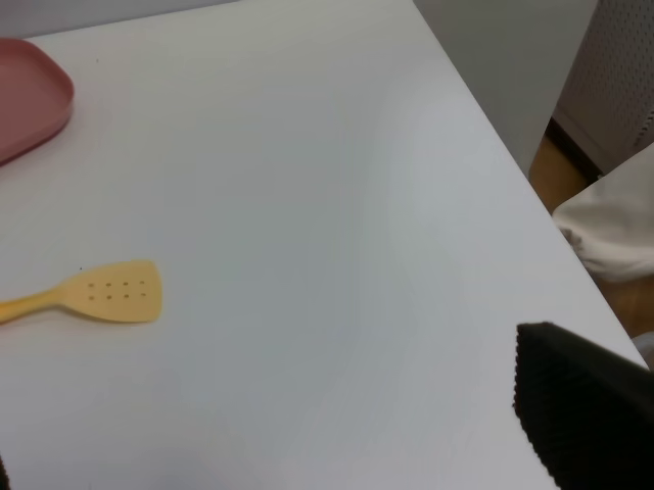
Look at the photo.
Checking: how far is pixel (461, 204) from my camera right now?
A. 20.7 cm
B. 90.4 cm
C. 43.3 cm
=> C. 43.3 cm
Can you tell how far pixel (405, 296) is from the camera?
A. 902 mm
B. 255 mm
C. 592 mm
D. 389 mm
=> D. 389 mm
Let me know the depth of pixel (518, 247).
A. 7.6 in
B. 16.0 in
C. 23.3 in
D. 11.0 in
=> B. 16.0 in
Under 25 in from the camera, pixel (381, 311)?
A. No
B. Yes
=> B. Yes
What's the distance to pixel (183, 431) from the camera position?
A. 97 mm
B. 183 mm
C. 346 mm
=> C. 346 mm
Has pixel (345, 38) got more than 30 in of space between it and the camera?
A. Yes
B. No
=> B. No
